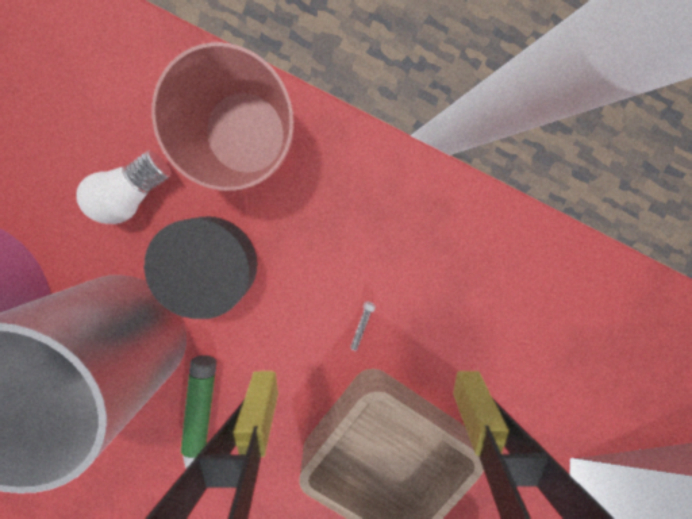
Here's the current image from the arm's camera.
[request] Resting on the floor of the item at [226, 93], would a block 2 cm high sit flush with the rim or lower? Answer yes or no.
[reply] yes
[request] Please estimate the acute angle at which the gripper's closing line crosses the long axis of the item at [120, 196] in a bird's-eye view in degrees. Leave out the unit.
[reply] 32
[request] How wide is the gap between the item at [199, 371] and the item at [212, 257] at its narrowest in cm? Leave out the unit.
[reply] 3
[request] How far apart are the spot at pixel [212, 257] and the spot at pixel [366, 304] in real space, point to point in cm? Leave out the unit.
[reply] 9
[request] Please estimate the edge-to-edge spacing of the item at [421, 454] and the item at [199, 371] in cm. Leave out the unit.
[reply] 6
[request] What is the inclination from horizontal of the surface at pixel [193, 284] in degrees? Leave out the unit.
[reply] 0
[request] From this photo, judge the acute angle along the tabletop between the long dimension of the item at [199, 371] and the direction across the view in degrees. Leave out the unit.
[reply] 79
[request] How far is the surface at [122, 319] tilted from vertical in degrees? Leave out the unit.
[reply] 0
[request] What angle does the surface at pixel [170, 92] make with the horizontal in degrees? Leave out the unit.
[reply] 83
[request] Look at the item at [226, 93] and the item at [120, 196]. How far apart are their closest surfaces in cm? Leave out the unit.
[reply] 2
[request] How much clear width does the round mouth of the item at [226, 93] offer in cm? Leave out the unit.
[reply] 6
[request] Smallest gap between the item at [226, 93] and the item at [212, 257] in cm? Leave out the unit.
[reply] 2
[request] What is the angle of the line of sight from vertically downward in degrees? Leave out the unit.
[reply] 11
